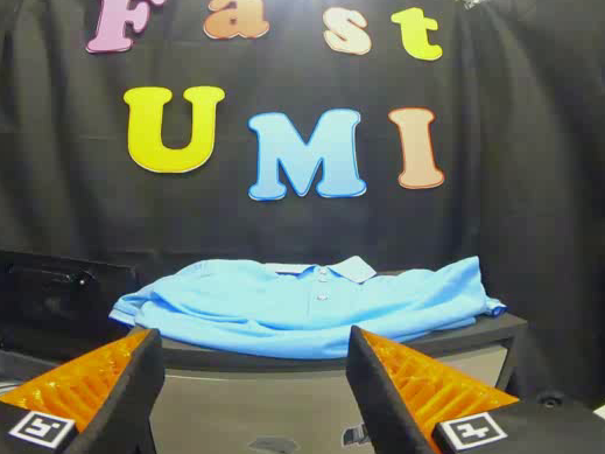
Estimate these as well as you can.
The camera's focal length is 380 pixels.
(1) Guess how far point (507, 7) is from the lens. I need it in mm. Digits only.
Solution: 950
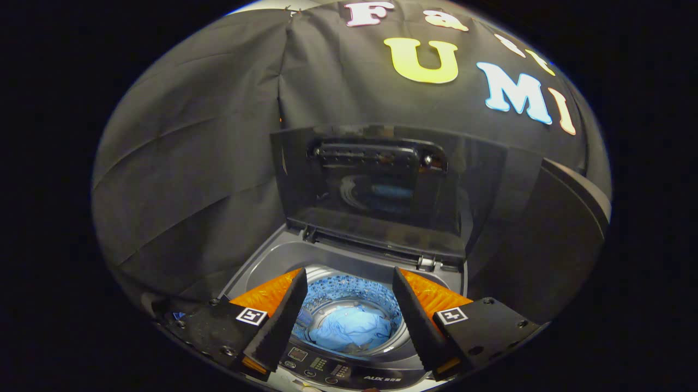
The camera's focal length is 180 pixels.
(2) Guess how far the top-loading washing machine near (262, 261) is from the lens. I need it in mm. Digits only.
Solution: 272
